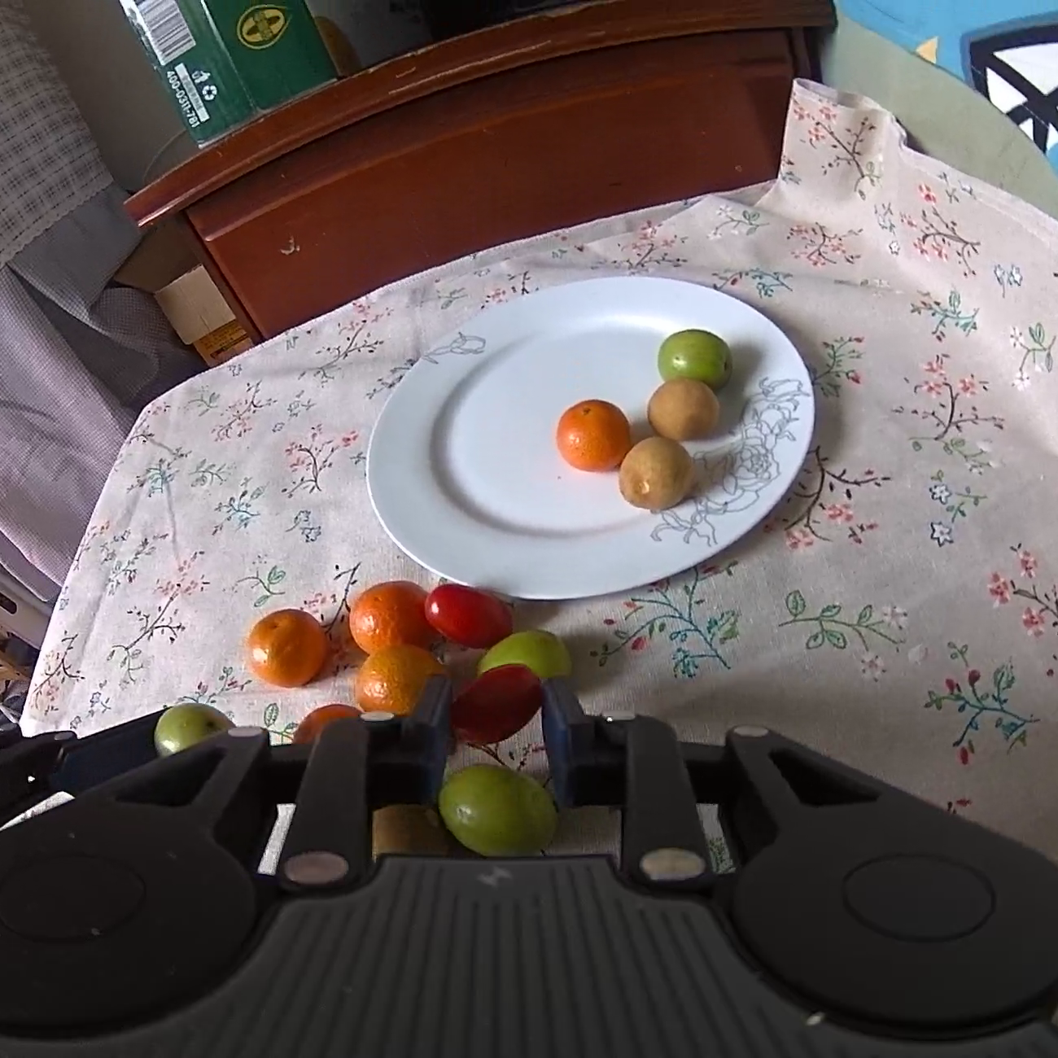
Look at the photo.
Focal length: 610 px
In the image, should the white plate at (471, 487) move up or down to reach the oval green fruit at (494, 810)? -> down
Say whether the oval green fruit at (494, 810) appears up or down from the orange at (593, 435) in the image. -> down
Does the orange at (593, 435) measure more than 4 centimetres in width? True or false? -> False.
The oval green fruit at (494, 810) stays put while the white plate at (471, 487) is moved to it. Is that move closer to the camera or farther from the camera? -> closer
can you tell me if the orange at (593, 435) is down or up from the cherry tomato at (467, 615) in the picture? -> up
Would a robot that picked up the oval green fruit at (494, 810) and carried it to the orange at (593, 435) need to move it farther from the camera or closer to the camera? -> farther
